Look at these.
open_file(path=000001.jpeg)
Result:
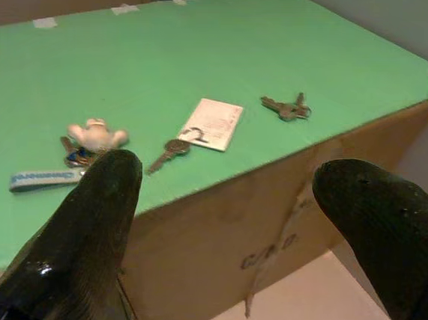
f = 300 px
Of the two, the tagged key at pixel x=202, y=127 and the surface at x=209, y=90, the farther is the surface at x=209, y=90.
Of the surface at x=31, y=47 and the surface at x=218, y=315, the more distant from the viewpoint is the surface at x=218, y=315.
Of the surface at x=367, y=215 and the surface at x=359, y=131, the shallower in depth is the surface at x=367, y=215.
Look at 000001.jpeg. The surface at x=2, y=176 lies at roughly 28.5 cm from the camera.
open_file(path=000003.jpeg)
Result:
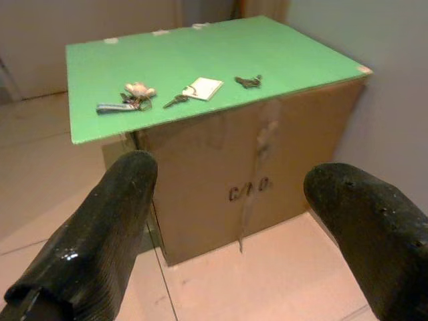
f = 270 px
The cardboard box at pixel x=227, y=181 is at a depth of 65.4 cm.
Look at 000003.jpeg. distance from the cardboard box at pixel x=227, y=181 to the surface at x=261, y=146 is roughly 11.5 cm
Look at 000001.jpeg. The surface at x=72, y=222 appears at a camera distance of 6.4 cm.
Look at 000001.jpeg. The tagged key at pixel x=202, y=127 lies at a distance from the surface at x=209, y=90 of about 7.5 cm.
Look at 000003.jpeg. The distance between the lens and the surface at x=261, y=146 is 60.7 cm.
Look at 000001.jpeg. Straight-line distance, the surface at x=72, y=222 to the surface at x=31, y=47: 50.3 cm.
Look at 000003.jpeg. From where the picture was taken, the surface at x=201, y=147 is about 54.0 cm away.
